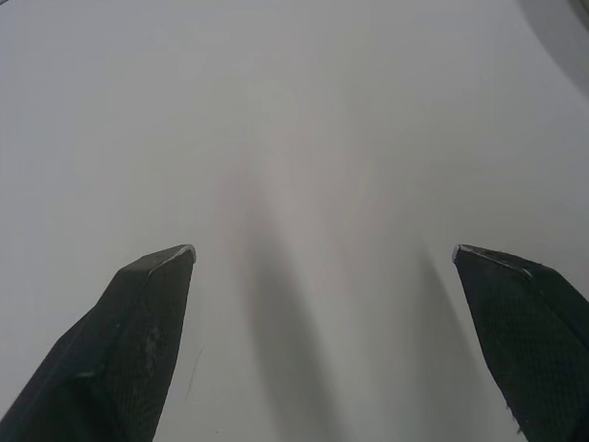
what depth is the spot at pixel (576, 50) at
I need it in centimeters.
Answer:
12.0 cm
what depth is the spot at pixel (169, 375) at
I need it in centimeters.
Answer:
7.8 cm
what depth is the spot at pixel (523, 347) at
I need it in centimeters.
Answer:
7.1 cm
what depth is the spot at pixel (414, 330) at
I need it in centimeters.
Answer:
11.0 cm
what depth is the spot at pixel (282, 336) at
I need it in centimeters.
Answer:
12.1 cm
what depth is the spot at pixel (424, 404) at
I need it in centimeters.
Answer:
10.4 cm
